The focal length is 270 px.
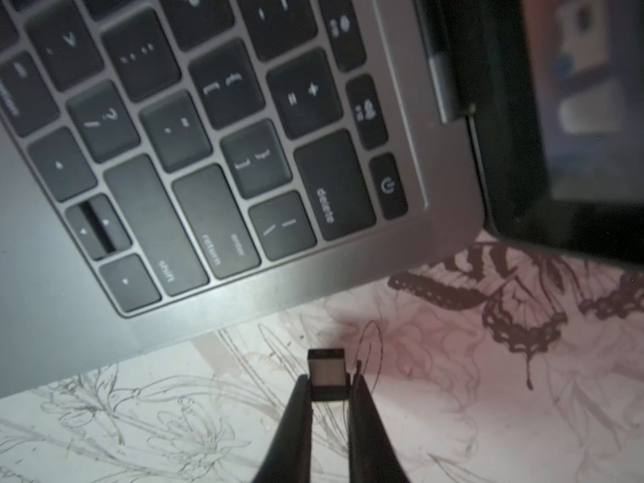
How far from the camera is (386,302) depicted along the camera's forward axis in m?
0.093

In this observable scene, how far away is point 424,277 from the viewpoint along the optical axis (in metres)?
0.089

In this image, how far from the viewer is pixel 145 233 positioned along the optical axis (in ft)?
0.278

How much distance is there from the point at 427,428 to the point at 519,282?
0.210ft

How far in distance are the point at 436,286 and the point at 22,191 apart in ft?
0.436

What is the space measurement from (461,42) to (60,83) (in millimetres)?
104

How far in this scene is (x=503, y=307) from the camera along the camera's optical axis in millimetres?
89

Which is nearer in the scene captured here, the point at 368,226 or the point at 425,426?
the point at 368,226

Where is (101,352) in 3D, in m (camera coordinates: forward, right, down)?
(0.101, -0.079, 0.037)

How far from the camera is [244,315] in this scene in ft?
0.291

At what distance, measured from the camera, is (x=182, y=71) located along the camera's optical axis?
7.0cm

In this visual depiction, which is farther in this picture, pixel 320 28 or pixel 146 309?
pixel 146 309

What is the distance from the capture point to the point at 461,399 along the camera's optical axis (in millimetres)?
102

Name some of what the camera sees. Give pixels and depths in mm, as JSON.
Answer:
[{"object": "wireless mouse receiver", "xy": [327, 368], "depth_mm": 93}]

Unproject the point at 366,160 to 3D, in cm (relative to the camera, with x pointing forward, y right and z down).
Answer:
(7.2, 1.2, -2.0)

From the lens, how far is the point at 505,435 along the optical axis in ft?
0.342

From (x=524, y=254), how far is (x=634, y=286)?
0.117 ft
